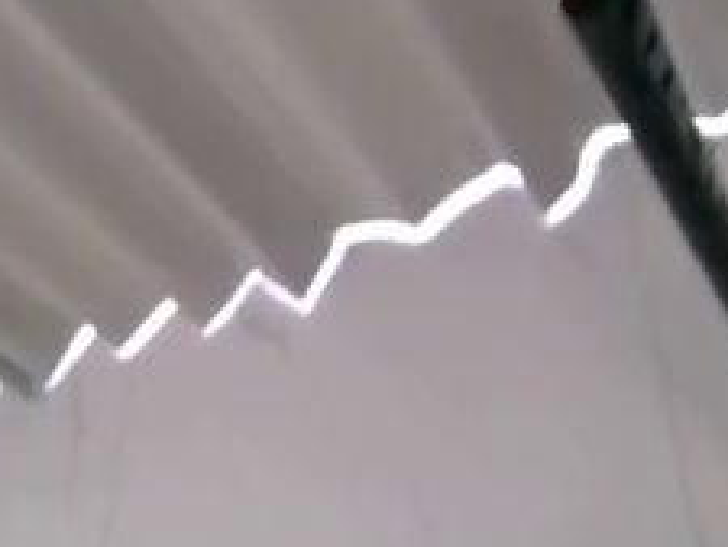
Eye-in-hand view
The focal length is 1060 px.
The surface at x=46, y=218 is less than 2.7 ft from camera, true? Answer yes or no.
No
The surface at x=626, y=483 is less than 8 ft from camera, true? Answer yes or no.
Yes
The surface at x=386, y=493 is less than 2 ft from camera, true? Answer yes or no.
No
